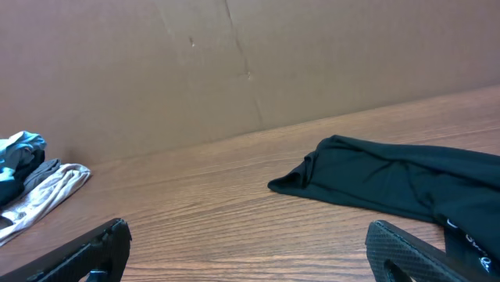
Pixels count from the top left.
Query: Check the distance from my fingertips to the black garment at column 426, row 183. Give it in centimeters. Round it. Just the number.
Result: 31
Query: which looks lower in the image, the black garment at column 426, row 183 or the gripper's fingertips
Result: the gripper's fingertips
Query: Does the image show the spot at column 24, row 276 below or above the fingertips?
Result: below
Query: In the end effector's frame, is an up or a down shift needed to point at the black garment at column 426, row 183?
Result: down
